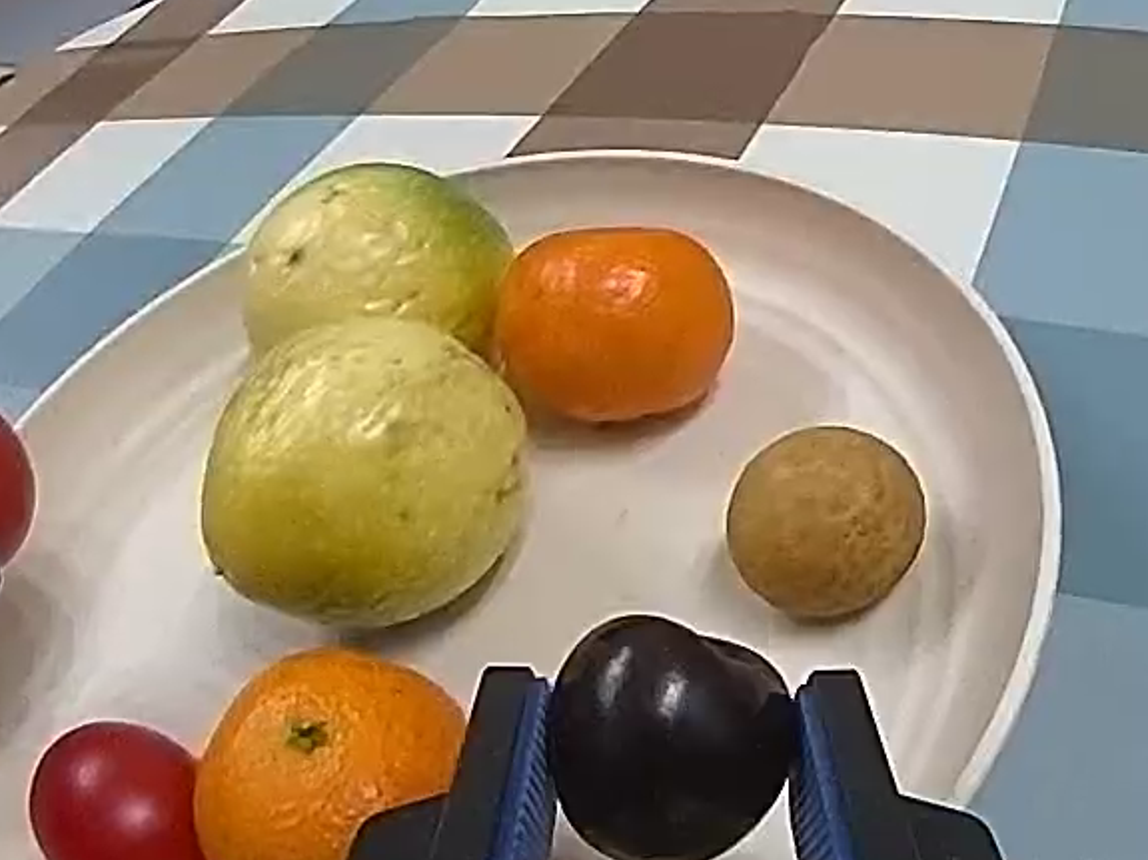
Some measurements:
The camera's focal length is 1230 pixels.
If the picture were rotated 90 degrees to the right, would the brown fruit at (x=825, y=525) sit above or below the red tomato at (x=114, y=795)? below
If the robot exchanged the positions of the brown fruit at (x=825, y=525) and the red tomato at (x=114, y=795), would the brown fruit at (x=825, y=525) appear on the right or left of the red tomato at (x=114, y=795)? left
